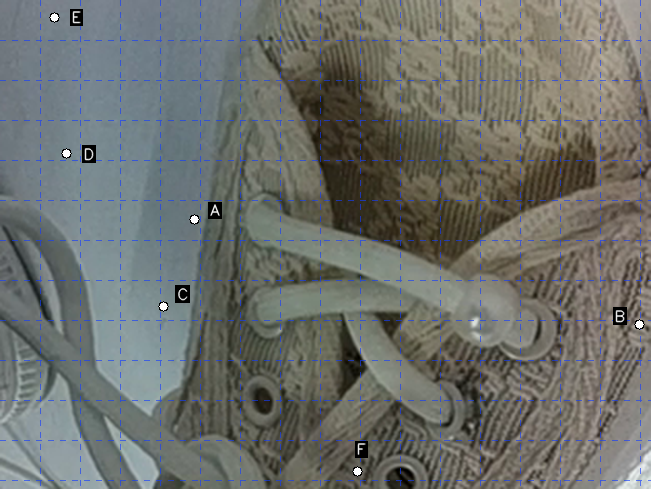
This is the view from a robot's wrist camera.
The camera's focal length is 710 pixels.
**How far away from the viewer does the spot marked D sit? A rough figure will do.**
23 cm

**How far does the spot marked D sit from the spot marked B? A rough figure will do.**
20 cm

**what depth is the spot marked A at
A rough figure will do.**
20 cm

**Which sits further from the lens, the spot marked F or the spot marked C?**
the spot marked C

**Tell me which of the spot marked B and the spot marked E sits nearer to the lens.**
the spot marked B

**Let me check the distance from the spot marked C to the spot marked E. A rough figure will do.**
11 cm

